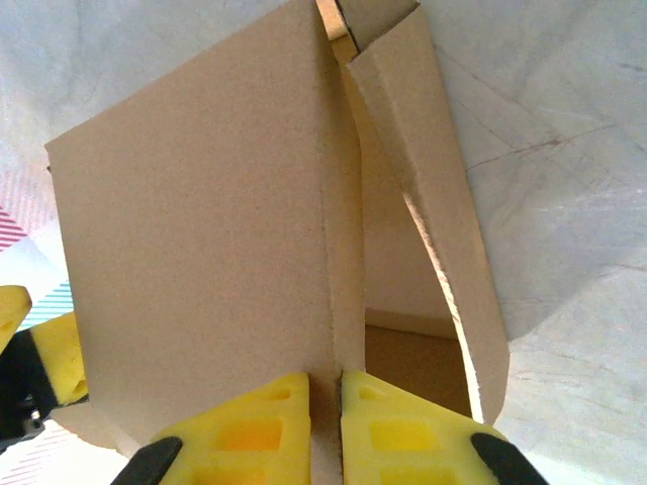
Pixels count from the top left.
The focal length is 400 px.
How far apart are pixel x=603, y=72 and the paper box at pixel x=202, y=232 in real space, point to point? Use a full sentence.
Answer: Taking depth into account, pixel x=603, y=72 and the paper box at pixel x=202, y=232 are 10.9 centimeters apart.
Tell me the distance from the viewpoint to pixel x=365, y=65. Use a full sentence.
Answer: Pixel x=365, y=65 sits 8.8 centimeters from the camera.
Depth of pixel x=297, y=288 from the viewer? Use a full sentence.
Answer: The z-distance from the camera to pixel x=297, y=288 is 9.2 centimeters.
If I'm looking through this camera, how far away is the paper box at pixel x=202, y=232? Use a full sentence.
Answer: The camera sees the paper box at pixel x=202, y=232 at a depth of 11.2 centimeters.
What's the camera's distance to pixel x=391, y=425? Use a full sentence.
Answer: The scene depth at pixel x=391, y=425 is 7.1 centimeters.
